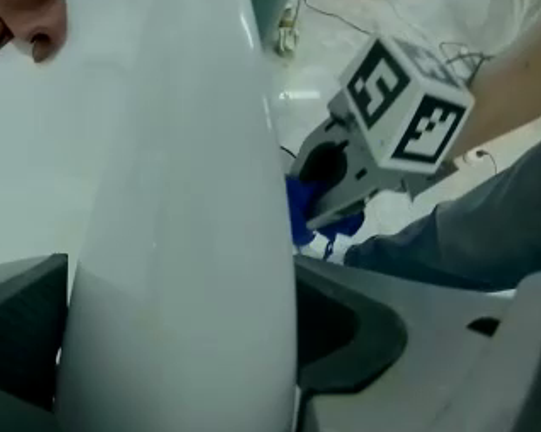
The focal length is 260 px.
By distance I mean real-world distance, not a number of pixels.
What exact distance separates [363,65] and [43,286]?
24.0 cm

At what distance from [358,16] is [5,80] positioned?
73.80 inches

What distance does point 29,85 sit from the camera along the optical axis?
0.086 meters

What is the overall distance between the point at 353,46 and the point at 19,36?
1.534m

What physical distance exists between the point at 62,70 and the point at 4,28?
0.272 ft

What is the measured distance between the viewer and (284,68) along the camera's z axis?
110.9 cm

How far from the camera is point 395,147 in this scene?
17.7 centimetres

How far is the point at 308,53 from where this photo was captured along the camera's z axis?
1.173 metres

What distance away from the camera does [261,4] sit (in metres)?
0.455

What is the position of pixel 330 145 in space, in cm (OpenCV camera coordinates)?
(6.2, -6.7, 26.3)

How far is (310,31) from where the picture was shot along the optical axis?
1.237 meters

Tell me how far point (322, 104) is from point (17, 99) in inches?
44.66

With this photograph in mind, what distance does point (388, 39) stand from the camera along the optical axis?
0.162 metres

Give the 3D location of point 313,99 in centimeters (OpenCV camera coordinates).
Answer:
(21.0, -48.2, 107.6)

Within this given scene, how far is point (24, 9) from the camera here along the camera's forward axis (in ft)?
0.257

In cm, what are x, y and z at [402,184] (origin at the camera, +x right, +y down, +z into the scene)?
(11.3, -2.2, 22.8)

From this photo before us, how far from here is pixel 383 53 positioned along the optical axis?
16.6cm

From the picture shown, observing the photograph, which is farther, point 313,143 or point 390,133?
point 313,143

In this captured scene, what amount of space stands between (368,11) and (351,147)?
5.911 feet
